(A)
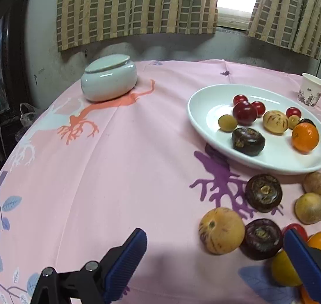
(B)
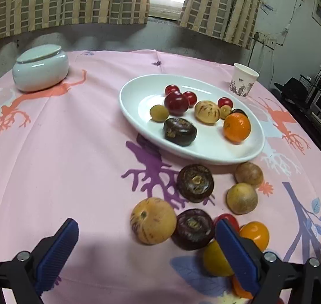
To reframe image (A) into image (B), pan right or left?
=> right
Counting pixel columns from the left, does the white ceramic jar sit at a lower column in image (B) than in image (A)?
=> yes
